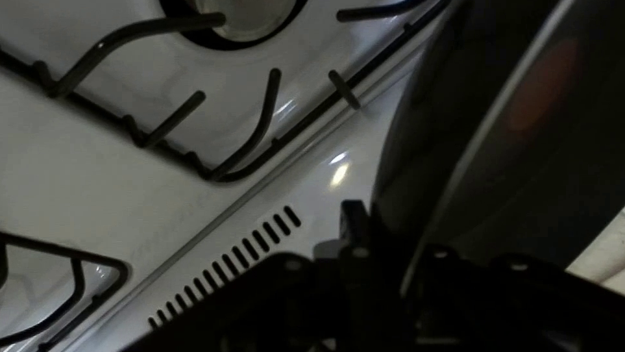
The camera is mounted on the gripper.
* **farther one between the spot at pixel [241, 227] and the spot at pixel [482, 110]:** spot at pixel [241, 227]
* **estimated 3D distance, the spot at pixel [411, 208] to the spot at pixel [337, 123] (centimetres):** 25.8
* **distance between the spot at pixel [241, 227] and the spot at pixel [194, 146] (centimetres):** 9.2
* **the spot at pixel [482, 110] to the spot at pixel [600, 155] dist (centimetres):** 15.9
* **viewer distance to the spot at pixel [411, 208] (centimetres):** 12.0
* **the spot at pixel [600, 155] depth (from camera) (centimetres):** 22.8
* **distance from camera to the spot at pixel [337, 123] (centimetres):** 37.3
